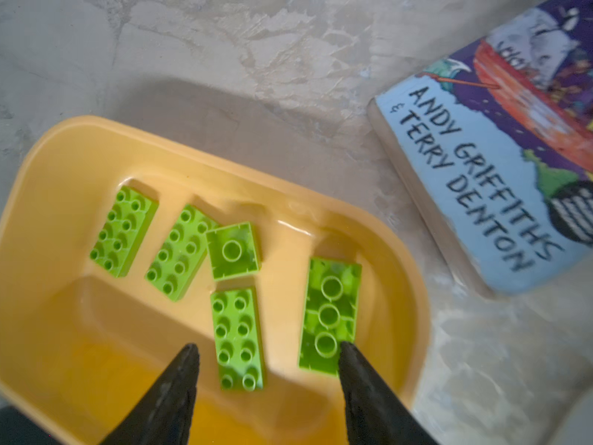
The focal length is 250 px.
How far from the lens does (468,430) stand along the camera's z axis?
0.559ft

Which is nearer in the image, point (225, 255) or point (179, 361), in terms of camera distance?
point (179, 361)

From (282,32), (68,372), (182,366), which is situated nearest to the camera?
(182,366)

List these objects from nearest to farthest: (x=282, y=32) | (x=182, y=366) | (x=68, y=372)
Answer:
(x=182, y=366), (x=68, y=372), (x=282, y=32)

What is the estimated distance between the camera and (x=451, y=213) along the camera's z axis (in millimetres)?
152

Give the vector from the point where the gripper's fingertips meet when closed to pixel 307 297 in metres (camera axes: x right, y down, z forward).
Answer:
(0.016, -0.005, 0.068)

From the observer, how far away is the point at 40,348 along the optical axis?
0.16m

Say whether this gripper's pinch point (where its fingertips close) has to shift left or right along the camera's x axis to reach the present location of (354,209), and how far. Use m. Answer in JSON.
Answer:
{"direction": "right", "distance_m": 0.037}

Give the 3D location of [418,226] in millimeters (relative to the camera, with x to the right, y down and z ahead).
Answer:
(82, 3, 181)

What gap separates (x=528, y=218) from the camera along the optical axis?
14.7cm

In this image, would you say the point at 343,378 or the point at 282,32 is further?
the point at 282,32

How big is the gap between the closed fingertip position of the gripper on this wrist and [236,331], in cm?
8.7

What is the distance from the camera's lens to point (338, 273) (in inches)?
6.42

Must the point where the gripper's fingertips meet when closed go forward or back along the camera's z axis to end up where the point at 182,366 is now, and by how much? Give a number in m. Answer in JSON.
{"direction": "back", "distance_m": 0.017}

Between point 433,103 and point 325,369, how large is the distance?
16.6cm

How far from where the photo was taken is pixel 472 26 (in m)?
0.19

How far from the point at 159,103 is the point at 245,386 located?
0.732ft

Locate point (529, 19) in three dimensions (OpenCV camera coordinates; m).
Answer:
(0.135, -0.111, 0.162)

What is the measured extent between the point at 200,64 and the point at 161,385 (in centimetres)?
22.3

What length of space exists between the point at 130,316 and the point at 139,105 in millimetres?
171

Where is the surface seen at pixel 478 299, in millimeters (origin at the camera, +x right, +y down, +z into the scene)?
(116, 46, 175)

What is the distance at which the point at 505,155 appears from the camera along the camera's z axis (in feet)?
0.50

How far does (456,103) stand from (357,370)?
15.4 cm

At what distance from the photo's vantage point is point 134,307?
0.19 meters

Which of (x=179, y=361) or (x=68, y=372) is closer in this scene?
(x=179, y=361)

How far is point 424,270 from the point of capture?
17.9 centimetres

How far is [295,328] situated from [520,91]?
0.633 feet
